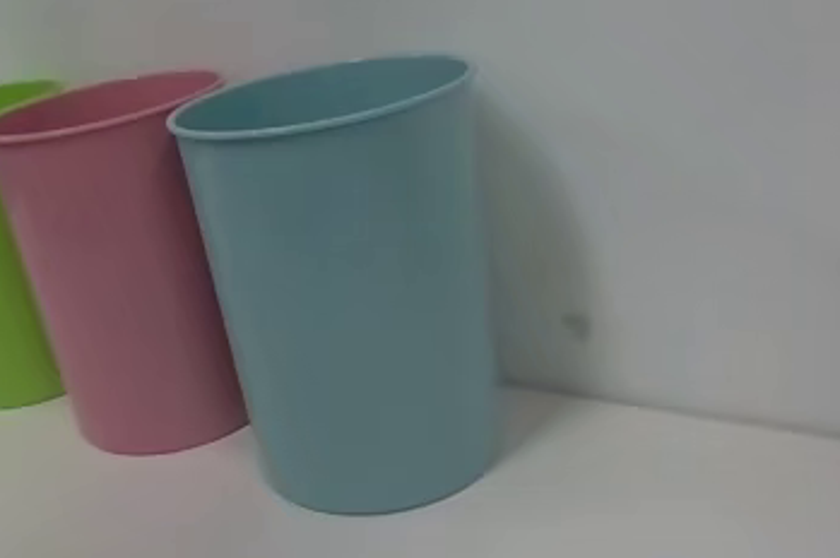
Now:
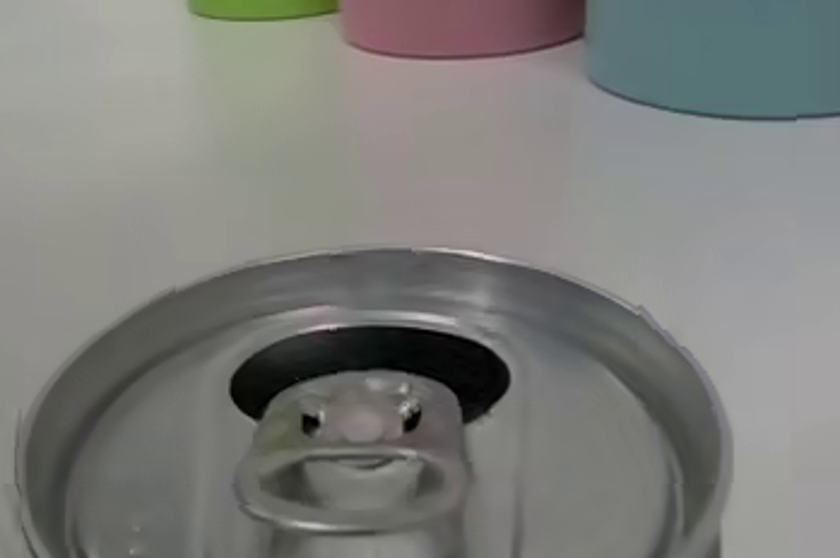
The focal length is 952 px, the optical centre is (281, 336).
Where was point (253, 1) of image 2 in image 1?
[4, 393]
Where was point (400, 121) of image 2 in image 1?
[112, 551]
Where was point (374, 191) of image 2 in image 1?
out of view
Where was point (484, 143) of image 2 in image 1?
out of view
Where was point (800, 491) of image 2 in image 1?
out of view
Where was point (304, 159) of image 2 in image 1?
out of view
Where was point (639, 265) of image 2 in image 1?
out of view
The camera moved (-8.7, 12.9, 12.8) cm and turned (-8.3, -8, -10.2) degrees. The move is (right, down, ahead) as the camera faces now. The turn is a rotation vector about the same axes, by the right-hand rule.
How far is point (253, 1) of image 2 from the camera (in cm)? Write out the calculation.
Same point in image 1: (4, 393)
Lens distortion: small
Corrected for the turn = (4, 393) rotated by (8.3, 8, 10.2) degrees = (149, 219)
Shift in y = 219 - 1 = 218 px
Pixels from centre = 219 - 336 = -117 px
Depth = (focal length × move down - pixels from centre × move ahead) / shift = (952 × 12.9 - (-117) × 12.8) / 218 = (12280.8 - (-1497.6)) / 218 = 13778.4 / 218 = 63.2 cm
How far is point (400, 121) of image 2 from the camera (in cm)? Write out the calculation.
Same point in image 1: (112, 551)
Lens distortion: small
Corrected for the turn = (112, 551) rotated by (8.3, 8, 10.2) degrees = (226, 388)
Shift in y = 388 - 121 = 267 px
Pixels from centre = 388 - 336 = 52 px
Depth = (focal length × move down - pixels from centre × move ahead) / shift = (952 × 12.9 - 52 × 12.8) / 267 = (12280.8 - 665.6) / 267 = 11615.2 / 267 = 43.5 cm
